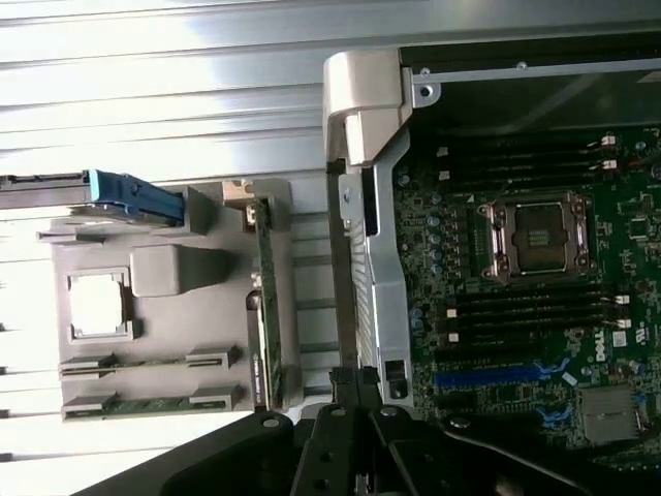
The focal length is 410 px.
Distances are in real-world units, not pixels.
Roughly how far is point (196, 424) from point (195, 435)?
0.010 m

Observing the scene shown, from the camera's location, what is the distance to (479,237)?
1.163 ft

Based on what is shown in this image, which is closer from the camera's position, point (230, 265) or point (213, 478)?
point (213, 478)

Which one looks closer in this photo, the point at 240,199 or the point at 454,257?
the point at 240,199

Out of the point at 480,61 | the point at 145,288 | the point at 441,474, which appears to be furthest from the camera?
the point at 145,288

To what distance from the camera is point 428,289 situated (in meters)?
0.354

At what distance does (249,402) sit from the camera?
1.188 ft

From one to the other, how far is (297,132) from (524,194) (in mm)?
208

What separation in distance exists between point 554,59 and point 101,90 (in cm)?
36.7

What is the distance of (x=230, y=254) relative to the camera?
36.2 centimetres

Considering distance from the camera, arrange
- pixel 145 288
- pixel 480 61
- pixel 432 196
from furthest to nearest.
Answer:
pixel 432 196 > pixel 145 288 > pixel 480 61

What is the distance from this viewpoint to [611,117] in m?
0.331

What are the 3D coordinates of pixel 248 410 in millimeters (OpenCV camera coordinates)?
(-73, 141, 364)

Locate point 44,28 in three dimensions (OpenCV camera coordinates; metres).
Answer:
(-0.261, -0.206, 0.370)

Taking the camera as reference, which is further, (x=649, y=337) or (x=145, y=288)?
(x=649, y=337)

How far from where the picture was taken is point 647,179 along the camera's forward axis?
0.356 metres

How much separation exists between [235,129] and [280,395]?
23.6 centimetres

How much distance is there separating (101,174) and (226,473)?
17.8 cm

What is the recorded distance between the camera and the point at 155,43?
37.0 cm

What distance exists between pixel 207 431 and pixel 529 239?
1.096ft

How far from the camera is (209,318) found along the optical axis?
1.185 feet

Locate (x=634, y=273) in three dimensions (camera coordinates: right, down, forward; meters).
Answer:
(0.270, 0.018, 0.356)

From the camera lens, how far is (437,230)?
1.161ft
